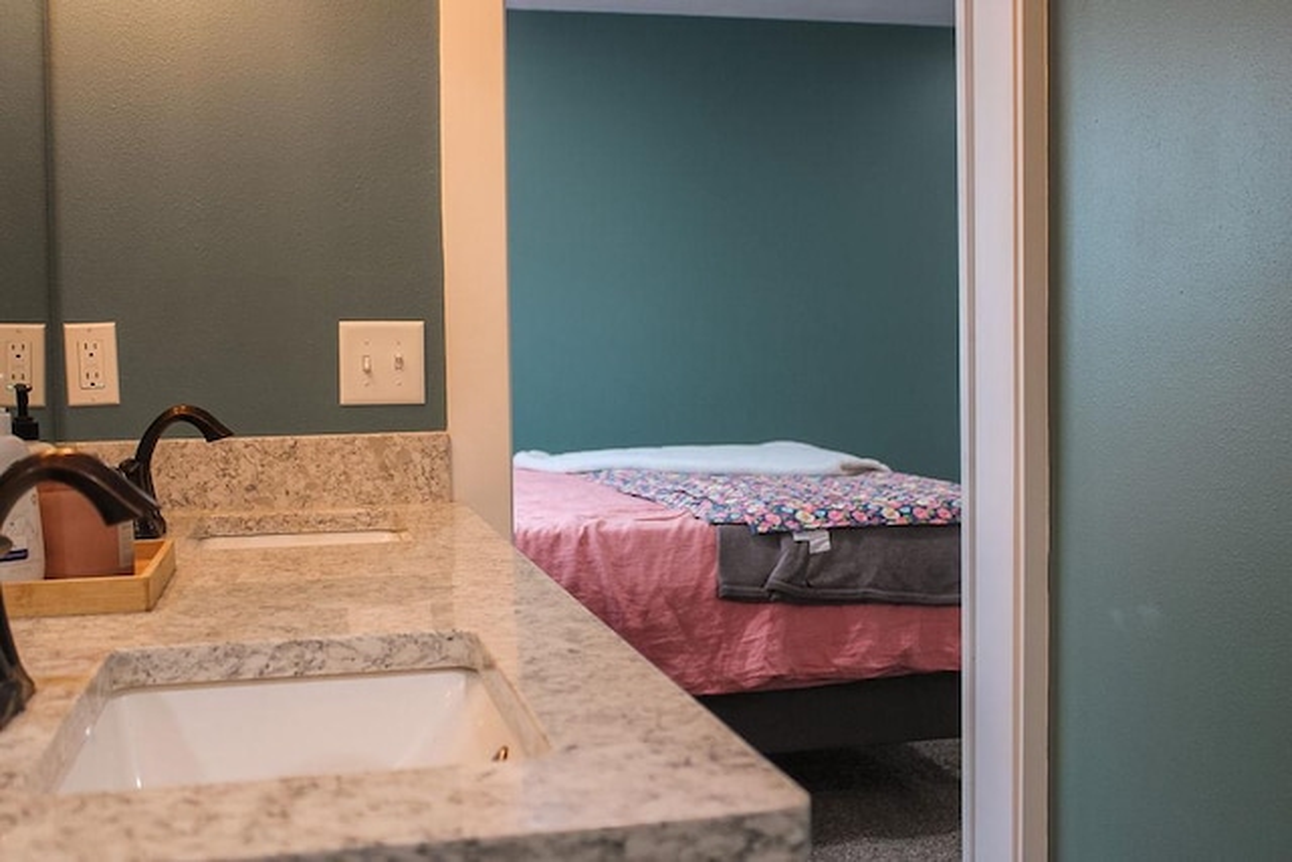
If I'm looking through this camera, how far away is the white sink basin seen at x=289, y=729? 6.3 feet from the camera.
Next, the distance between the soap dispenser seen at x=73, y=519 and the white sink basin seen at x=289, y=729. About 1.2 feet apart.
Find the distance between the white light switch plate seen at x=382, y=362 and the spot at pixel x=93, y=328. Looks like 1.2 feet.
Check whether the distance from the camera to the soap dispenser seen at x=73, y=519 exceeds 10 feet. No
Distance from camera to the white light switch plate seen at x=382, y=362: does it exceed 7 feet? Yes
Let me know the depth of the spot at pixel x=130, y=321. Depth: 8.4 feet.
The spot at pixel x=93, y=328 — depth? 8.3 feet.
